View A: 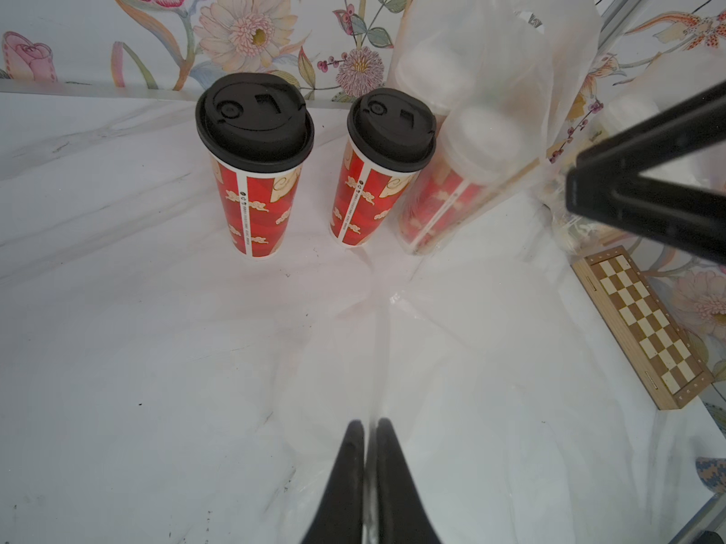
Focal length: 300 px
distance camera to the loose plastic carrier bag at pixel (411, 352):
15.0 inches
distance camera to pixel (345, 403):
13.3 inches
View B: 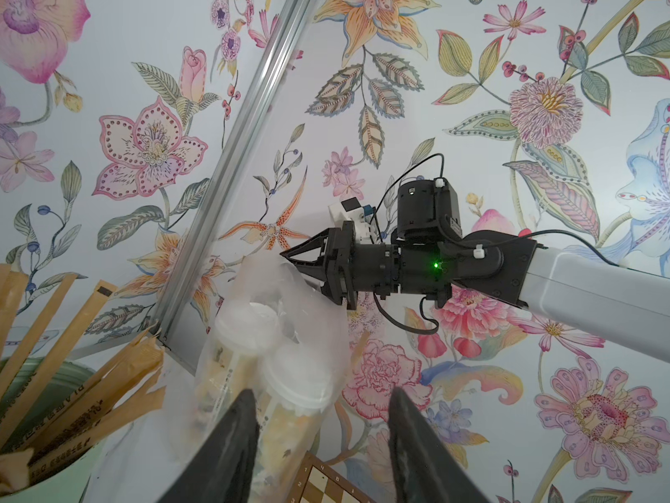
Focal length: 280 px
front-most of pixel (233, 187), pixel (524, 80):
Pixel (524, 80)
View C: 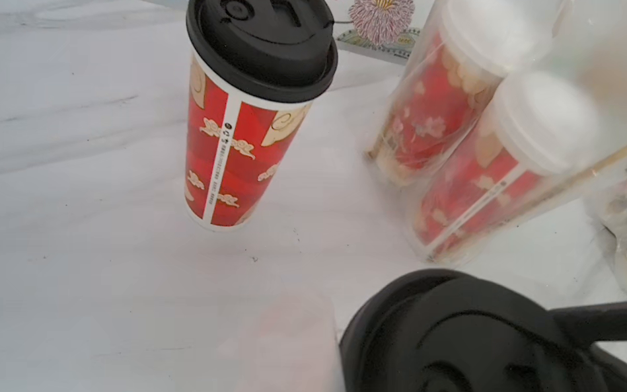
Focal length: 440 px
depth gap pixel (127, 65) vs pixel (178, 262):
3.5 inches
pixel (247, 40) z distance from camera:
9.7 inches
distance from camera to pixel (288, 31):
10.4 inches
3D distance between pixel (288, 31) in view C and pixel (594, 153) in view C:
8.9 inches
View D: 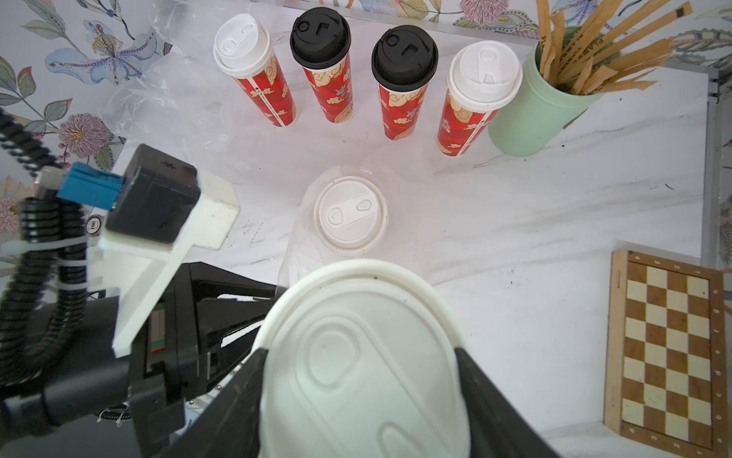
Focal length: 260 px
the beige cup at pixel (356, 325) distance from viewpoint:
3.6 inches
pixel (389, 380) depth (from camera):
3.4 inches
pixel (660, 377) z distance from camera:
14.0 inches
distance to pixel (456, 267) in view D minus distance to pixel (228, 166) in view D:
-3.6 inches
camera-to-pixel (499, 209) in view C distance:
14.0 inches
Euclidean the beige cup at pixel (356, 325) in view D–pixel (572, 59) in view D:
17.5 inches
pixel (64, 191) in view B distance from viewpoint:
13.0 inches
